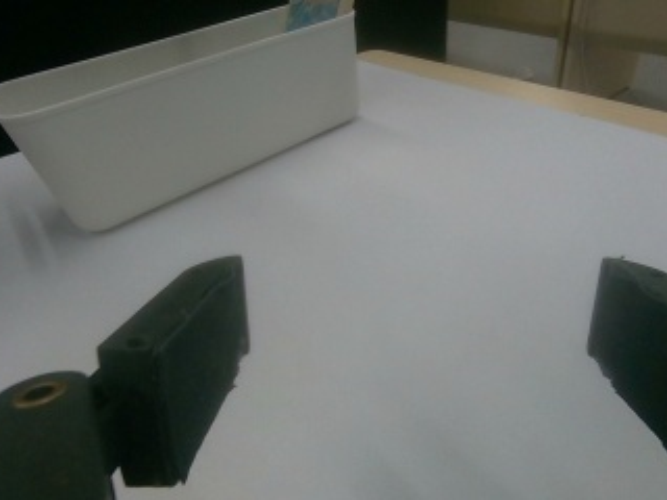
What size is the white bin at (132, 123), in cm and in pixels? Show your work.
Actual size ≈ 25.8 cm
Opposite edges: (31, 162), (355, 74)
Size in pixels = √((355 - 31)² + (162 - 74)²) = 336 px
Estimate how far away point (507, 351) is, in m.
0.22
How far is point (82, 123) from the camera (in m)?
0.29
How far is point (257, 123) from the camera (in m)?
0.37
